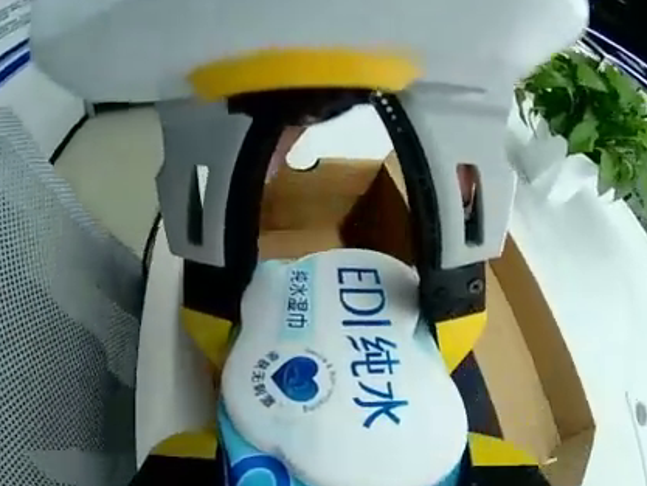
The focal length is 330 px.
- please estimate depth for the open cardboard shoe box at column 537, row 361
Use a full sentence.
- Along the camera's viewing axis, the open cardboard shoe box at column 537, row 361 is 254 millimetres out.
- please estimate depth for the spot at column 363, row 361
Use a full sentence.
- Along the camera's viewing axis, the spot at column 363, row 361 is 91 millimetres out.
- please estimate depth for the spot at column 563, row 211
Use a full sentence.
- Along the camera's viewing axis, the spot at column 563, row 211 is 517 millimetres out.
- please estimate depth for the spot at column 256, row 485
Use a full sentence.
- Along the camera's viewing axis, the spot at column 256, row 485 is 65 millimetres out.
- please estimate depth for the spot at column 124, row 205
Use a full sentence.
- Along the camera's viewing axis, the spot at column 124, row 205 is 1343 millimetres out.
- please estimate depth for the spot at column 481, row 348
Use a full sentence.
- Along the camera's viewing axis, the spot at column 481, row 348 is 248 millimetres out.
